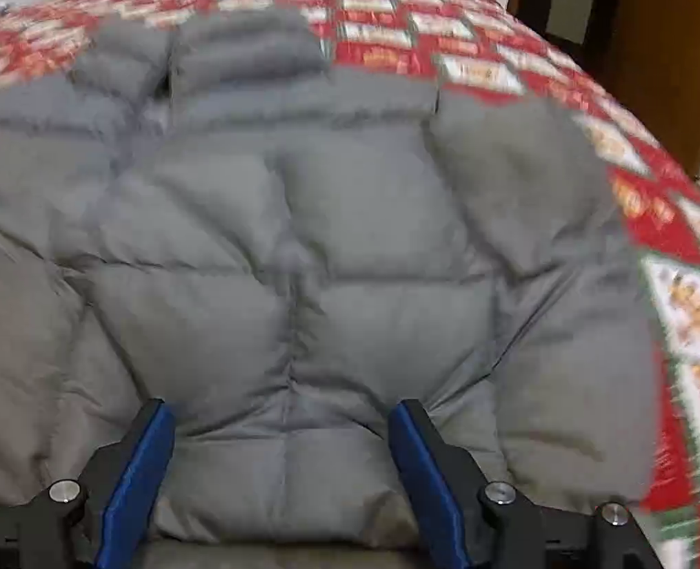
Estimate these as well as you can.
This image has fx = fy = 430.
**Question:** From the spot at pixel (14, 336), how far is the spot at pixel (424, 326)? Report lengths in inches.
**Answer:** 5.4

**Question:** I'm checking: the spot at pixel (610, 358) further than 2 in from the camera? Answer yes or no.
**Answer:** Yes.

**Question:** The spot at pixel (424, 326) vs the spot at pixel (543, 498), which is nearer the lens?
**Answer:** spot at pixel (543, 498)

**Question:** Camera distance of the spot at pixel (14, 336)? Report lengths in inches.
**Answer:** 4.4

